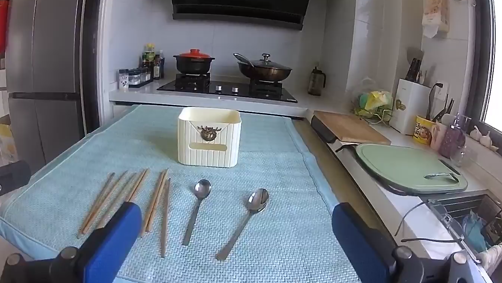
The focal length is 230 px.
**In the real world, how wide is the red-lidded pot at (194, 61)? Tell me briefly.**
My estimate is 20.6cm.

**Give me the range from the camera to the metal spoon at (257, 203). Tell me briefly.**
About 45.4cm.

